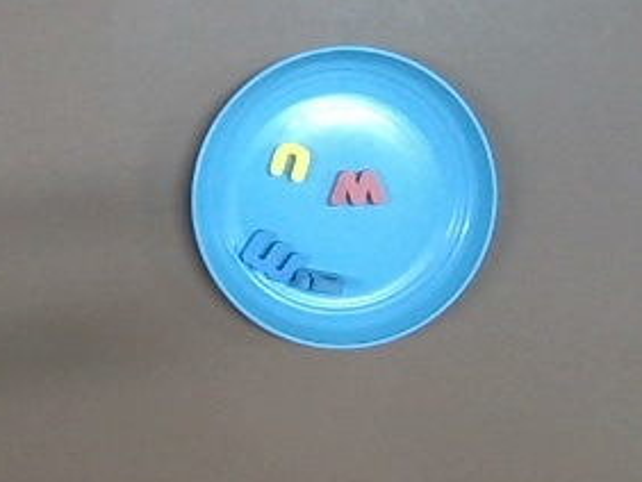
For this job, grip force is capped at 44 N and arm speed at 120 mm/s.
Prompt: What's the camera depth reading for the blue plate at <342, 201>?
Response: 0.592 meters

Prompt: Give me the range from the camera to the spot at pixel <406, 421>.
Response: 0.631 meters

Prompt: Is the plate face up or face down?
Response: Face up

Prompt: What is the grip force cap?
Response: The grip force is capped at 44 N.

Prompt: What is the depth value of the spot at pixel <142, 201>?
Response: 0.579 meters

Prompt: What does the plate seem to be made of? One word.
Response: Plastic

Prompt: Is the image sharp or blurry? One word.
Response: Blurry

